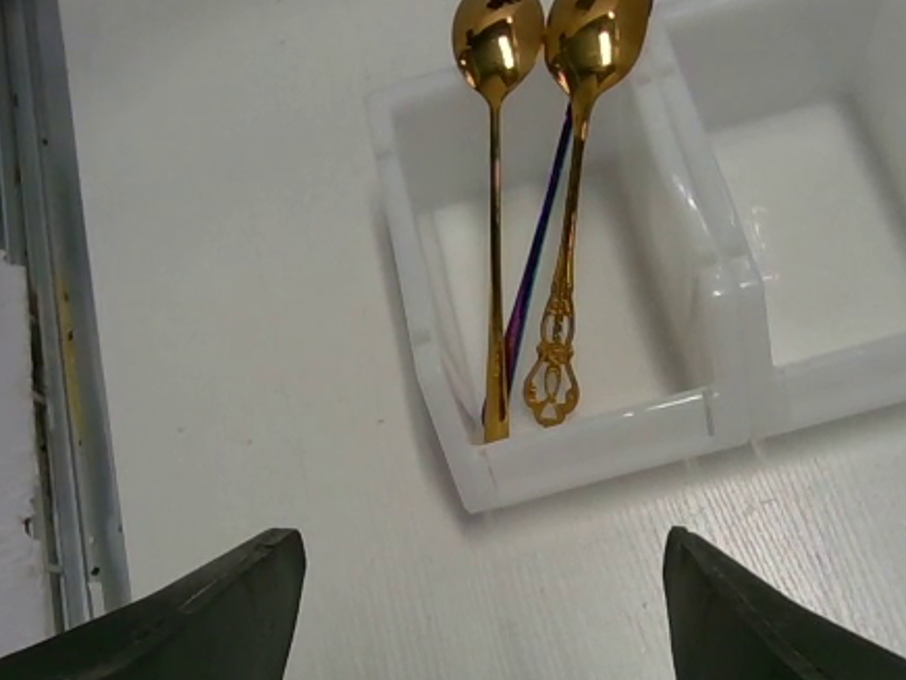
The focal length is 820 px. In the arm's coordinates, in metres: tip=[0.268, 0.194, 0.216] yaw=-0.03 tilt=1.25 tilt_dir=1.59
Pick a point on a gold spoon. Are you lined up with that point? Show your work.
Gold spoon: at (605, 3)
Spot straight below the gripper: (561, 672)
Error right in the picture ~ 0.027 m
Error up in the picture ~ 0.256 m
Picture right, in the arm's axes = (cos(yaw), sin(yaw)) = (cos(-0.03), sin(-0.03)) = (1.000, -0.030)
Picture up, in the arm's axes = (-sin(yaw), cos(yaw)) = (0.030, 1.000)
Move = error right * picture right + error up * picture up = 0.027 * (1.000, -0.030) + 0.256 * (0.030, 1.000) = (0.035, 0.255) m
Goal = tip + move = (0.268, 0.194) + (0.035, 0.255) = (0.303, 0.449) m
Length of the move = sqrt(0.035**2 + 0.255**2) = 0.257 m
Lined up (within 0.02 m)? 0.257 >= 0.02, so no
